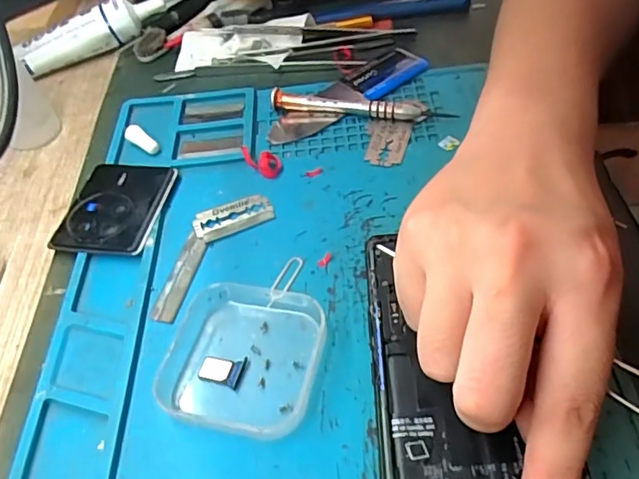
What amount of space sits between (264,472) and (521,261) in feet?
0.409

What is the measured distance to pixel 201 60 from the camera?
379mm

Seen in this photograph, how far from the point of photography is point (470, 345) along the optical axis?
158mm

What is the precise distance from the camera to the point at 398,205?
10.73 inches

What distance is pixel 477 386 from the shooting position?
152 millimetres

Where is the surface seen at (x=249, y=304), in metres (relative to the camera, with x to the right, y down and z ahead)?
(-0.032, 0.031, 0.242)

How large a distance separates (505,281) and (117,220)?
0.684ft

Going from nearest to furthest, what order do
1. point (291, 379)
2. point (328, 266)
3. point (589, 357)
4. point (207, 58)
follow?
point (589, 357) → point (291, 379) → point (328, 266) → point (207, 58)

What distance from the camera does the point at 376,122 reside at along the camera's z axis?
1.031ft

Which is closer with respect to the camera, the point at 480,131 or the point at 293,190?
the point at 480,131

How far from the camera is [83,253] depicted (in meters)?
0.274

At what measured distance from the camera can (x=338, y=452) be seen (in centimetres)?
19.7

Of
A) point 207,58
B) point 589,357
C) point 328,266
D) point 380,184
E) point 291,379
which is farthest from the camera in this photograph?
point 207,58

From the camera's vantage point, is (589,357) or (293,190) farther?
(293,190)

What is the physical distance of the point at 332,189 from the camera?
0.938ft

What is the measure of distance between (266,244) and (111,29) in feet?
0.768

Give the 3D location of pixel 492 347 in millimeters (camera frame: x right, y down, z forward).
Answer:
(53, 33, 153)

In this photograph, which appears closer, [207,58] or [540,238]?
[540,238]

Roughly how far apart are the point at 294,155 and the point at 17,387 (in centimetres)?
18.2

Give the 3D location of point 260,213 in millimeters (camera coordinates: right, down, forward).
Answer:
(-31, -14, 281)

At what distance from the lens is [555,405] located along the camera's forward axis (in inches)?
6.06

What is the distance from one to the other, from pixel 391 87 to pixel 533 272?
0.209 m

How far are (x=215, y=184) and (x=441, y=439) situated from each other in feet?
0.613
